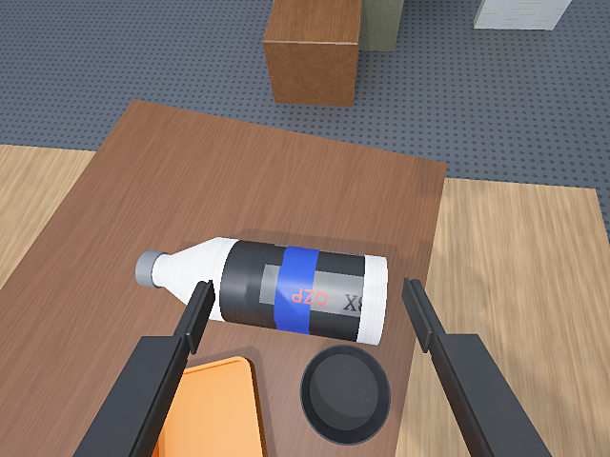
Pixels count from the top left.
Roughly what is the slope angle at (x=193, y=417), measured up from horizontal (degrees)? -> approx. 0 degrees
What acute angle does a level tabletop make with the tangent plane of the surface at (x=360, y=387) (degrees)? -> approx. 0 degrees
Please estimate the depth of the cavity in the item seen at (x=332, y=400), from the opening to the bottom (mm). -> approx. 25 mm
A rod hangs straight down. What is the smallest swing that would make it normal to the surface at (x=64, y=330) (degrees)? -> approx. 0 degrees
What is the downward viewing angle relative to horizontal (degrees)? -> approx. 65 degrees
